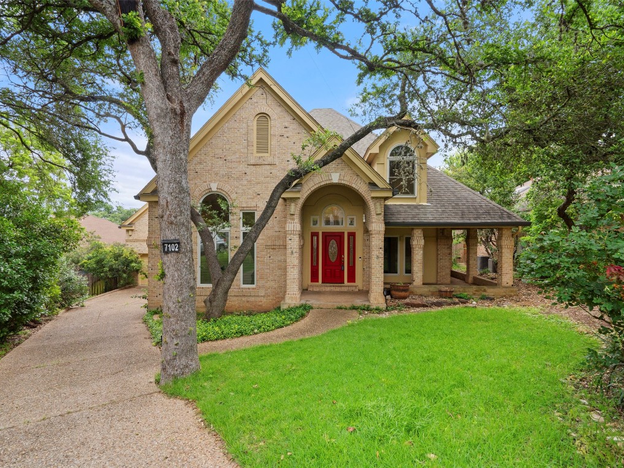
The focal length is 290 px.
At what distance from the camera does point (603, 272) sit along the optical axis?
356 centimetres

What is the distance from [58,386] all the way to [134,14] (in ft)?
22.0

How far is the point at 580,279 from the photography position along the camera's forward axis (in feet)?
11.6

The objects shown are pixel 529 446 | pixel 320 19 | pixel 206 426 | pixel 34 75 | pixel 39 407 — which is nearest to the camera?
pixel 529 446

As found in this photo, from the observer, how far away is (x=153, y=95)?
528 cm

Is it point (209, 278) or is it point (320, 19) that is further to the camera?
point (209, 278)

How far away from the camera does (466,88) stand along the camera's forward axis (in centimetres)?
784

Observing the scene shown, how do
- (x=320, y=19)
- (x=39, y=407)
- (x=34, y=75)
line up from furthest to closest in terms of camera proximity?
(x=34, y=75) → (x=320, y=19) → (x=39, y=407)

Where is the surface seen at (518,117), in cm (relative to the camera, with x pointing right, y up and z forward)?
(501, 282, 690)

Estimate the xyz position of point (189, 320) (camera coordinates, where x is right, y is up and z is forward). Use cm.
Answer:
(-224, -158, 522)

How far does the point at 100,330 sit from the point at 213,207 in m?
5.37

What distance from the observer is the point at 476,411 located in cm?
356

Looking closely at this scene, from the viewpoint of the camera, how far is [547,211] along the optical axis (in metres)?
13.4

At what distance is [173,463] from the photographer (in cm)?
306

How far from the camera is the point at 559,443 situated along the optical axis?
297cm

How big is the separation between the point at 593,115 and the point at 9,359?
1524 centimetres

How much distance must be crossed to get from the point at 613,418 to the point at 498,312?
18.4ft

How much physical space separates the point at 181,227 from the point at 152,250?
6.49 metres

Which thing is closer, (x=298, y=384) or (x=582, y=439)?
(x=582, y=439)

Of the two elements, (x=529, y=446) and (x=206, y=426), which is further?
(x=206, y=426)

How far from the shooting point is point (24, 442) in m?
3.54

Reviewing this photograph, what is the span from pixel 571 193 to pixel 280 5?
1131 cm

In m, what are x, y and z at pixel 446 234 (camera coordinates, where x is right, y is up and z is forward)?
(6.15, -0.04, 13.02)
